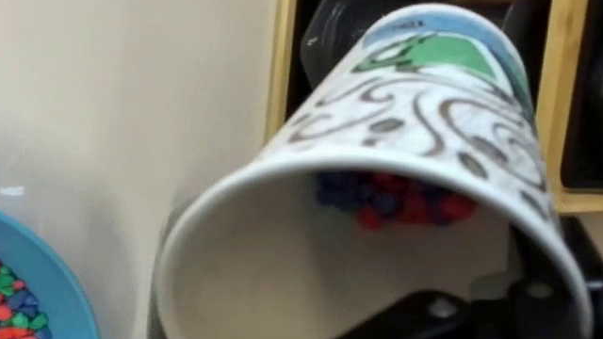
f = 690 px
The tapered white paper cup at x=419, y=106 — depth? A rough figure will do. It's 142 mm away.
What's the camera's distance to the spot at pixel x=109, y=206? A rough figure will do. 371 mm or so.
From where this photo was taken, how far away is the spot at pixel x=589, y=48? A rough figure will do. About 288 mm from the camera.
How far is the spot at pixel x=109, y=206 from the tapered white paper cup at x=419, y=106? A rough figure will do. My estimate is 260 mm.
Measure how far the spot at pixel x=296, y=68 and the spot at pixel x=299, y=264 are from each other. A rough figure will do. I get 243 mm.
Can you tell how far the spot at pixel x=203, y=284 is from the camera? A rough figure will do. About 161 mm from the camera.
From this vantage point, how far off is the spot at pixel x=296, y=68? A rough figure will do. Looks like 415 mm.
